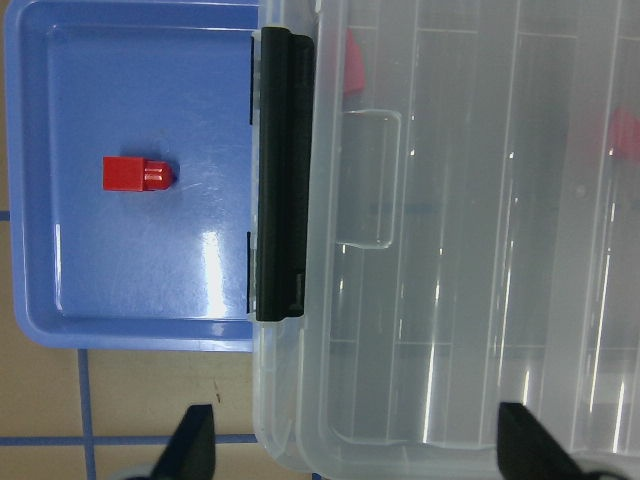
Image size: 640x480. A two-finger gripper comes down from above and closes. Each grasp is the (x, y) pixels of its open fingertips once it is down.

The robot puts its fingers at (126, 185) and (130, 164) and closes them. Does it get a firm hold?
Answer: No

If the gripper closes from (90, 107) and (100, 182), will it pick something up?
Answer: No

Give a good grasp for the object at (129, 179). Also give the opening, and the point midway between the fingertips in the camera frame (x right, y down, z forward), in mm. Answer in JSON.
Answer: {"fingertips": [[142, 148], [143, 203]], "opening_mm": 52, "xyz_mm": [-173, -61, 442]}

